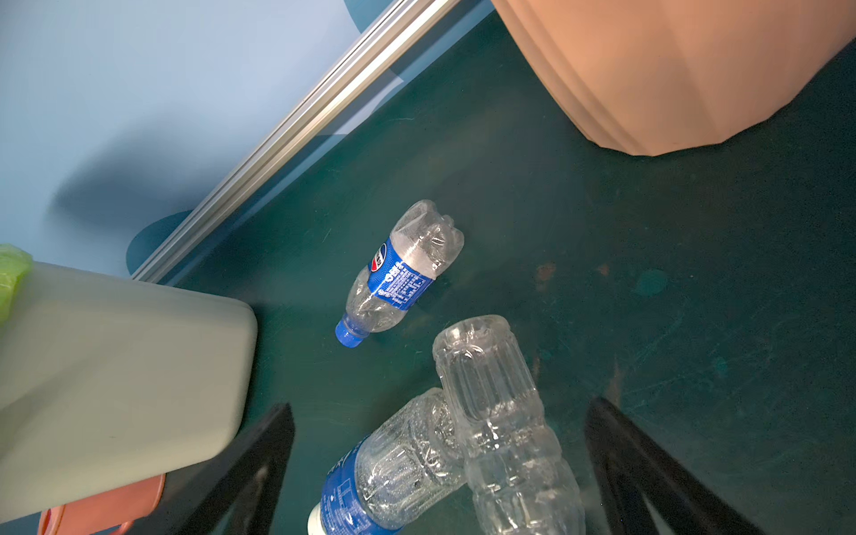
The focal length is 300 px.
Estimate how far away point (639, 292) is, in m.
0.20
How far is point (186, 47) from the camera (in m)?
0.33
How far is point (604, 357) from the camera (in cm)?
20.6
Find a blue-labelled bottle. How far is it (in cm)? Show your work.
Pixel: (423, 246)
Edges: (371, 259), (417, 298)
Apparent size = sqrt((417 - 371)**2 + (298 - 259)**2) = 60 px
Actual size ~ 5.4 cm
Distance from the camera = focal length * actual size / apparent size = 300 * 5.4 / 60 = 27.0 cm
